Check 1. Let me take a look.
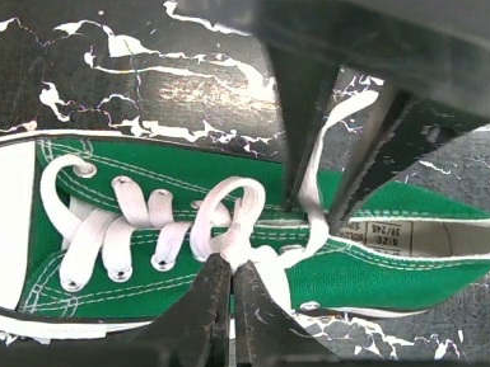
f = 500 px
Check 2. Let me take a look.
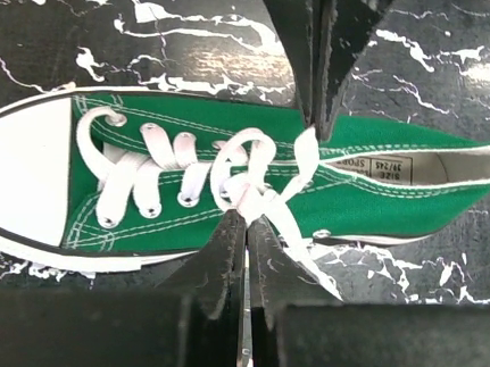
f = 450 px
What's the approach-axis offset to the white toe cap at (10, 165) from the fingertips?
4.4 cm.
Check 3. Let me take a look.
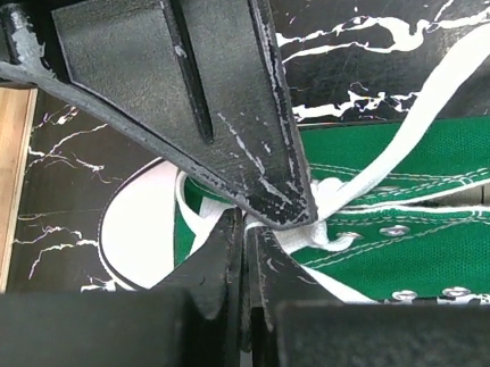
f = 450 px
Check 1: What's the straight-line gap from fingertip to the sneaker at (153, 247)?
5.7 cm.
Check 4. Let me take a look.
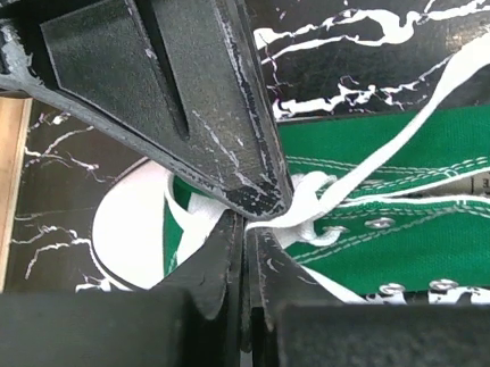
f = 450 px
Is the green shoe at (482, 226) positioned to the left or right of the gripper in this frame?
Right.
